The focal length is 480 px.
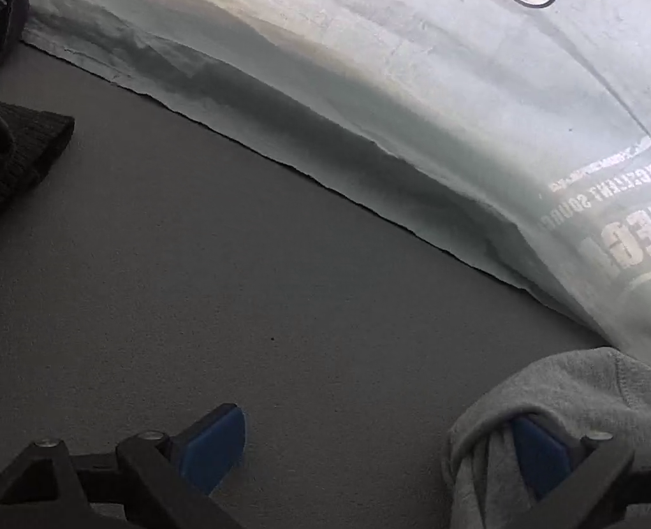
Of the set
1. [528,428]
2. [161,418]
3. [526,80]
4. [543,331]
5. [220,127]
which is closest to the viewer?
[528,428]

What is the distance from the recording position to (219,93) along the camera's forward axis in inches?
10.15

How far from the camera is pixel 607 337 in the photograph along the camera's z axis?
8.86 inches

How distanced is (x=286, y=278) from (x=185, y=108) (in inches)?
5.04

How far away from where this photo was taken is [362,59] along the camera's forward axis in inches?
9.45

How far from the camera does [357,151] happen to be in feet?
0.80

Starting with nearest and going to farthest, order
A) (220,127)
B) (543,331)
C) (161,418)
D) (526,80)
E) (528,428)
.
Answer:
1. (528,428)
2. (161,418)
3. (526,80)
4. (543,331)
5. (220,127)

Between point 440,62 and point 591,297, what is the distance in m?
0.15

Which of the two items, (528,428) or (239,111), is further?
(239,111)

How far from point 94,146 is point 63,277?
8.4 centimetres

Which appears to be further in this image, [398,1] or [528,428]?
[398,1]

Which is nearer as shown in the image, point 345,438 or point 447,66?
point 345,438

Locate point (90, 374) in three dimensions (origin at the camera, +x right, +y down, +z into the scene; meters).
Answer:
(-0.086, 0.038, 0.155)

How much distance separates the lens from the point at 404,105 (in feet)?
0.80

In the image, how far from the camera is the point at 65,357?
156 millimetres

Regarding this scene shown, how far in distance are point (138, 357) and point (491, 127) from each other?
0.644 feet

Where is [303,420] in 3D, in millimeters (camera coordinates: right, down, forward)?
(-9, 56, 166)

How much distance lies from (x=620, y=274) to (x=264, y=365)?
0.656 ft

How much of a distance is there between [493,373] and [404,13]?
178 mm

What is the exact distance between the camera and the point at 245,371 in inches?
6.79

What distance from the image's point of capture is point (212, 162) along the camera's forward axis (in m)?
0.24

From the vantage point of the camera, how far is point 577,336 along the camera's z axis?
0.23m

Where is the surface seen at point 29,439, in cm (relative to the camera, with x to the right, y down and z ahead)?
(-10.5, 5.8, 13.4)
